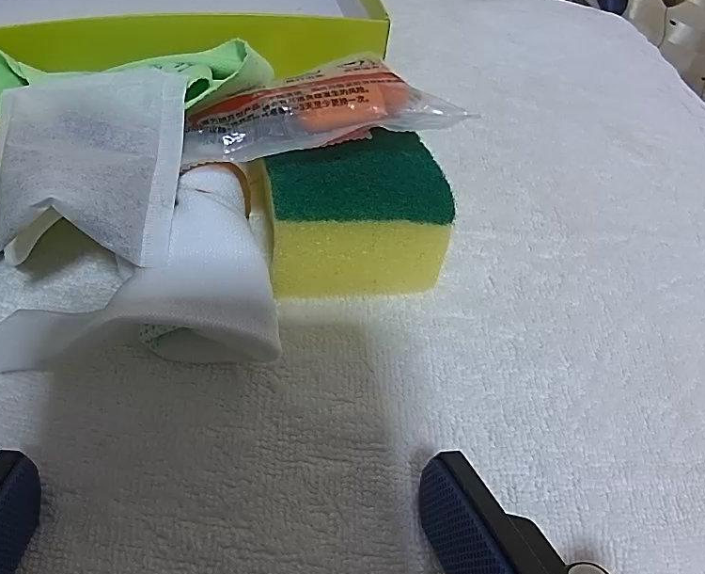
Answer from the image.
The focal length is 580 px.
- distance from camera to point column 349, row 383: 138 millimetres
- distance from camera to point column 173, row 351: 133 millimetres
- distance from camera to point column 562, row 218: 203 millimetres
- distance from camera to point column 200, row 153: 136 millimetres
